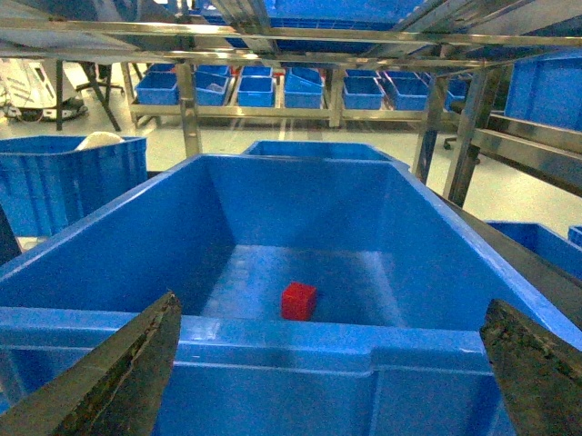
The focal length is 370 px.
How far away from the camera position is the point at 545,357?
0.261 feet

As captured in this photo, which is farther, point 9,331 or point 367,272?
point 367,272

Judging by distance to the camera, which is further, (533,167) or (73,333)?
(533,167)

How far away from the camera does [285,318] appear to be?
0.48 m

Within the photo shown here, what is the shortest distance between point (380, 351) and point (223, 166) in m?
0.52

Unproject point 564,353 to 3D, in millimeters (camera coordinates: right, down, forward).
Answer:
(58, 28, 80)

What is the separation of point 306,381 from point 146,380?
135 mm

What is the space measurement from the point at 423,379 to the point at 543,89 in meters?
0.97

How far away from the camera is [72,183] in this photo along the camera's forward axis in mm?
702

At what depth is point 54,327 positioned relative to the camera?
18.6 centimetres

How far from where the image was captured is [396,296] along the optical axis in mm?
521

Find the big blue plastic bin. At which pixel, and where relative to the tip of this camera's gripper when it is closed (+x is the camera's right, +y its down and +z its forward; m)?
(273, 341), offset (-0.022, 0.034, 0.080)

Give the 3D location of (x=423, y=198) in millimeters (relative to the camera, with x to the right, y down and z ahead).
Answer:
(145, -33, 429)

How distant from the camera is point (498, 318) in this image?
9.4cm

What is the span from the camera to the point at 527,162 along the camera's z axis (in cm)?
74.0

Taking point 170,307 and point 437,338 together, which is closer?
point 170,307

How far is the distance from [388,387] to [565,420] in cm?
13.4

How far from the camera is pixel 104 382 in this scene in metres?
0.07
